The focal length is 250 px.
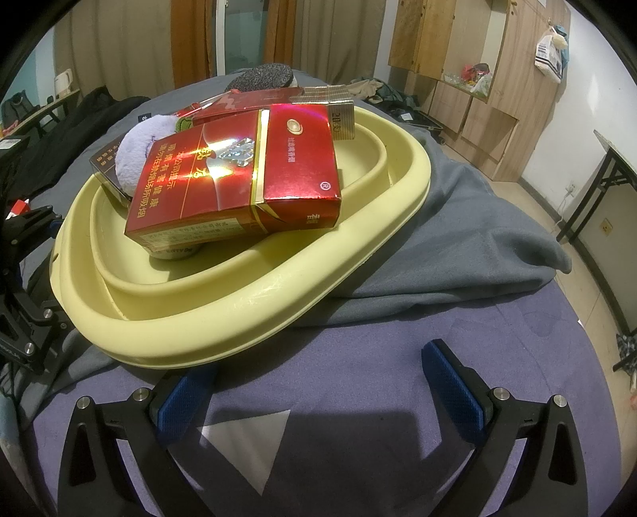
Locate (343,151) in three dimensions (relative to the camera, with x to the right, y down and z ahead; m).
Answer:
(0.019, -0.090, 0.171)

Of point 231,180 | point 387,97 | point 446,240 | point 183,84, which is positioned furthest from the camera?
point 387,97

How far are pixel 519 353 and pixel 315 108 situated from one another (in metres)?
0.178

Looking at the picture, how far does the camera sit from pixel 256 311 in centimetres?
7.0

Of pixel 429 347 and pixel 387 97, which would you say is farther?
pixel 387 97

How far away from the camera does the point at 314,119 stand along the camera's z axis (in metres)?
0.095

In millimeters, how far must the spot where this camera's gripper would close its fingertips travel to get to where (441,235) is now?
101

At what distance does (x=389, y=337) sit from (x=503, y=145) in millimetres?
1571

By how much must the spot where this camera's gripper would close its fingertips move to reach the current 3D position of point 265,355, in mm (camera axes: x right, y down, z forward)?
(-25, 3, -21)

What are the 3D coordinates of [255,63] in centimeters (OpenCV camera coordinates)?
(-40.1, -134.3, 114.7)

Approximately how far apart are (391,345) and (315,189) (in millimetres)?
83

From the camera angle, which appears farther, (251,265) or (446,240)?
(446,240)

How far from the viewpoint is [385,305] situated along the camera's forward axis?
0.122 meters

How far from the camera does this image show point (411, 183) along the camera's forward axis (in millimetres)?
109

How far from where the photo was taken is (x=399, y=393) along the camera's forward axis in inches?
3.95

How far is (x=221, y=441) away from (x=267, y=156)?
4.71 inches

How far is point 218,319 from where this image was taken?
6.7 centimetres

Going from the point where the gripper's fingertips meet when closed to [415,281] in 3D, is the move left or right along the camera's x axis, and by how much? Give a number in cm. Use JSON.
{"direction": "right", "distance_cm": 5.1}

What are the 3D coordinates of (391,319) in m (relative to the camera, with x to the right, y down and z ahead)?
(0.039, 0.026, 0.125)

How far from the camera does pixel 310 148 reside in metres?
0.089

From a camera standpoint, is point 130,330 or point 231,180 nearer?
point 130,330

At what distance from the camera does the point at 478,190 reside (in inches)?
7.47

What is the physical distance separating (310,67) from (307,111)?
168.8 cm

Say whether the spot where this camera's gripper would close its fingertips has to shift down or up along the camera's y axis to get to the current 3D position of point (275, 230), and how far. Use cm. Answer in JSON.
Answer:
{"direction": "up", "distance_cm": 5.1}

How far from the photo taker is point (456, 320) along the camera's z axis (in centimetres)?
12.4

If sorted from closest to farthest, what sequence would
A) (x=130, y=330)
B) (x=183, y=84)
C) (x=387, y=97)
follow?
(x=130, y=330) < (x=183, y=84) < (x=387, y=97)

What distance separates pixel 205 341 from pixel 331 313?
6.6 centimetres
